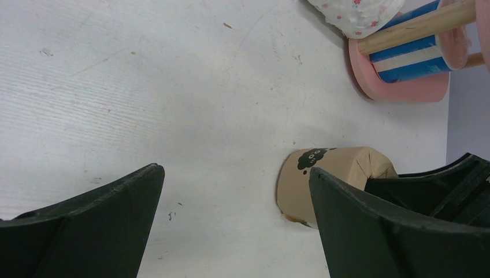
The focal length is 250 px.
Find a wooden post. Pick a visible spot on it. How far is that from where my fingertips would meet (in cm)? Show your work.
Where the fingertips would meet: at (234, 170), depth ≈ 14.9 cm
Wooden post: at (455, 15), depth ≈ 31.0 cm
Forward = object depth - fingertip depth = 31.0 - 14.9 = 16.1 cm
Right of the fingertips ≈ 27.1 cm
Down from the fingertips ≈ -17.5 cm
Distance = sqrt(forward^2 + right^2 + down^2) = sqrt(16.1^2 + 27.1^2 + (-17.5)^2) = 36.1 cm
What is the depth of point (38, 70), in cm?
21.2
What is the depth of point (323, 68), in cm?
41.1
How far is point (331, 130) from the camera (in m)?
0.420
